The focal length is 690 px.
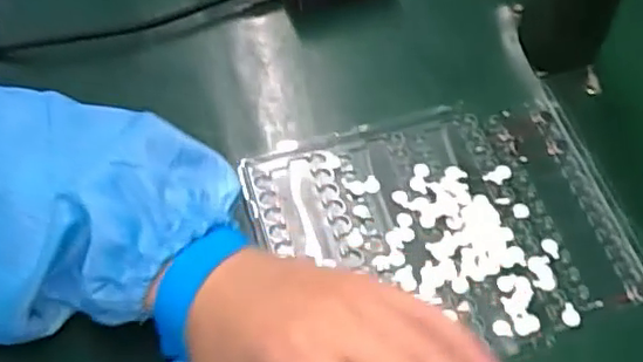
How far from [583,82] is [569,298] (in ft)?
0.53

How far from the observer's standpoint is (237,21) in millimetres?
509

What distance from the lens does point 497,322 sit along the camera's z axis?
1.207 ft

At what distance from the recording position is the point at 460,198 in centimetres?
41.0

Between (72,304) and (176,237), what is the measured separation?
81mm

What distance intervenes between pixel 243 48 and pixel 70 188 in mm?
207

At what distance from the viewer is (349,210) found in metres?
0.41

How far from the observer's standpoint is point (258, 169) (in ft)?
1.40

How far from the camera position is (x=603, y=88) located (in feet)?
1.48

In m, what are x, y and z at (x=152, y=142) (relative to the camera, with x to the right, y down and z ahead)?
(-0.080, -0.018, 0.348)

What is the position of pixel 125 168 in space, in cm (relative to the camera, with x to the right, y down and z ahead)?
(-8.6, -0.5, 32.1)

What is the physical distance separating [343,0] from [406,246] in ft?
0.70

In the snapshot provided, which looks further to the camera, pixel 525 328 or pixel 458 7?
pixel 458 7

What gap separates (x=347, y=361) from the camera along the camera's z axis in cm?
25.4

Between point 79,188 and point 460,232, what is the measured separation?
8.11 inches

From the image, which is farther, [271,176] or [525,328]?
[271,176]

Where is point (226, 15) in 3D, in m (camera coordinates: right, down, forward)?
(-0.065, -0.116, 0.510)

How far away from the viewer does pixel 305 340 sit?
25.4 cm

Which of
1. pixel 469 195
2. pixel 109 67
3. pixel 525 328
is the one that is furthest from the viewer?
pixel 109 67

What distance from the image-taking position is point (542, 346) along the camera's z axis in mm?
357

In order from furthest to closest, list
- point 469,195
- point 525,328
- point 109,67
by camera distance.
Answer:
1. point 109,67
2. point 469,195
3. point 525,328

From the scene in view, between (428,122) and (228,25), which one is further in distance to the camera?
(228,25)

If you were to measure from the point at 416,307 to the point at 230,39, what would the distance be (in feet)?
0.91
